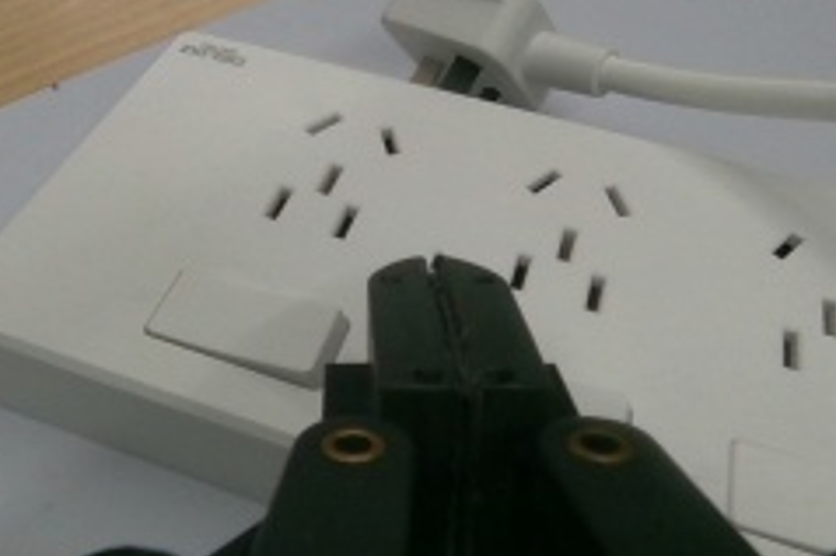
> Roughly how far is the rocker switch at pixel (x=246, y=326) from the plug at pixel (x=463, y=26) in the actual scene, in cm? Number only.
9
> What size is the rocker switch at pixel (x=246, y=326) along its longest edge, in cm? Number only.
3
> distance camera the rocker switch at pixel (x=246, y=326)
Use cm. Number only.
12
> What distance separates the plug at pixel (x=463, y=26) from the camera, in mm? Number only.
162
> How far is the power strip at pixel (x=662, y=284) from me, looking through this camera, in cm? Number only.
13
